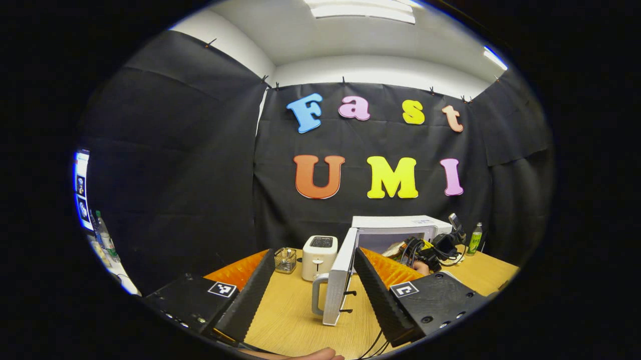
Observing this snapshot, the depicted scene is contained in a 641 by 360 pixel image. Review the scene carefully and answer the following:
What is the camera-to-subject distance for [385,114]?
954mm

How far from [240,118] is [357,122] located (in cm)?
74.8

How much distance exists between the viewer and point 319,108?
1.01 meters

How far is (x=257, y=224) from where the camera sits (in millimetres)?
937

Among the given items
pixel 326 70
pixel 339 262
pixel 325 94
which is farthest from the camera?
pixel 326 70

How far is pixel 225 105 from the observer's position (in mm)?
709

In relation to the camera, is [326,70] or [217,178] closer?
[217,178]

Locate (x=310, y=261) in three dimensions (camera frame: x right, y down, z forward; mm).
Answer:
(-30, 299, 473)

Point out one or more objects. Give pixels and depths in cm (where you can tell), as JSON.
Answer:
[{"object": "worktop", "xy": [295, 320]}, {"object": "toaster", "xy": [319, 256], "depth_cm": 47.2}, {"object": "microwave oven", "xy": [395, 227], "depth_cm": 50.1}, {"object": "small wire basket", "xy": [286, 260]}]

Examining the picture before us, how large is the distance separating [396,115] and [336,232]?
0.97 m

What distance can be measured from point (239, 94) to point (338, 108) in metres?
0.68

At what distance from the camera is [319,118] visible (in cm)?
100.3

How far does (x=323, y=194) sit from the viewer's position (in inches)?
36.51

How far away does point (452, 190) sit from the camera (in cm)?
79.1

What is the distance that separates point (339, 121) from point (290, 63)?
1486 millimetres

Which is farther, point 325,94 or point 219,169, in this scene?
point 325,94

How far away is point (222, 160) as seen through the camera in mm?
729

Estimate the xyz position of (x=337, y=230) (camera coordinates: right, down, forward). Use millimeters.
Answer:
(107, 317, 887)
